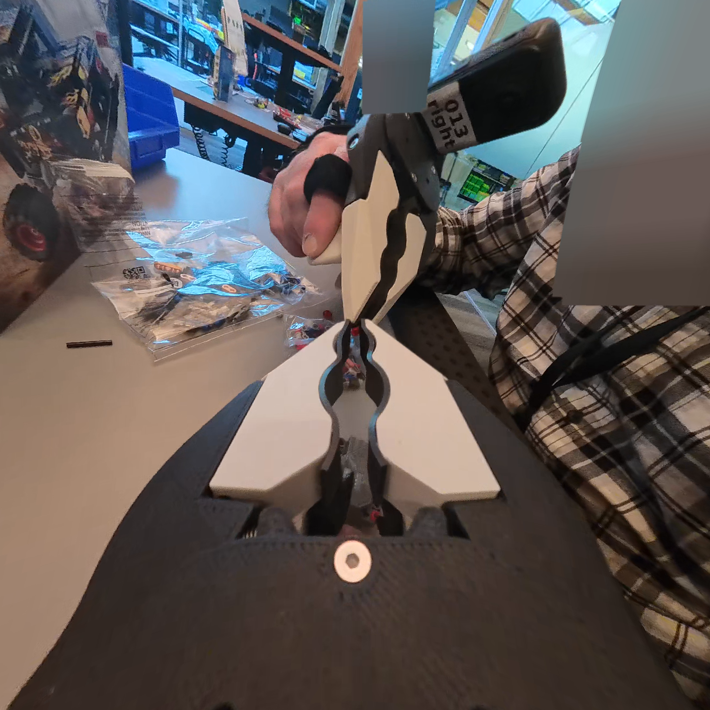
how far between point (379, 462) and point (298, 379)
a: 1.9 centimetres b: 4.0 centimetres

b

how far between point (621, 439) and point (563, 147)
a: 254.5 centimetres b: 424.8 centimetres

b

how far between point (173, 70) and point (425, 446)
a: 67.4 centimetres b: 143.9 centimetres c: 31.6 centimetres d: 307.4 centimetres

d

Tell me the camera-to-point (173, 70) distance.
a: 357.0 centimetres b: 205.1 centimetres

b

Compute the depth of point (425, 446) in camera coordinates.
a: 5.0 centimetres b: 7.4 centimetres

b

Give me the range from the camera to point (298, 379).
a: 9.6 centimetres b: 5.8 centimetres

a

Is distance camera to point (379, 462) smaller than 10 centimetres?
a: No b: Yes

b

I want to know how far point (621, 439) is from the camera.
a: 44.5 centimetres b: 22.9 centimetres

b

